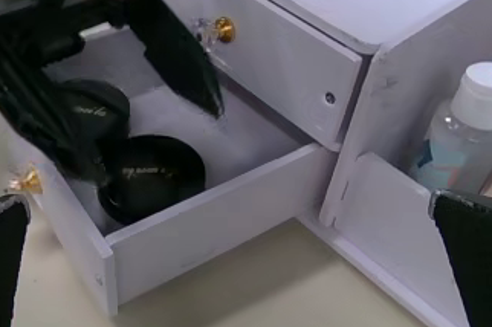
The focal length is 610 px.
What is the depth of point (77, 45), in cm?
29.4
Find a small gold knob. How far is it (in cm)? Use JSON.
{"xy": [31, 182], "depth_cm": 29.3}
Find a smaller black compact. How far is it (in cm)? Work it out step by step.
Location: (156, 171)
Edge pixels: (100, 194), (194, 153)
Span in pixels = √((194 − 100)² + (194 − 153)²) = 103 px
True span ≈ 5.0 cm
Distance from the camera = focal length × true span ÷ span in pixels = 610 × 5.0 ÷ 103 = 29.6 cm
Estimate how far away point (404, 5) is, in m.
0.274
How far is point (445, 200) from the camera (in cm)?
10.0
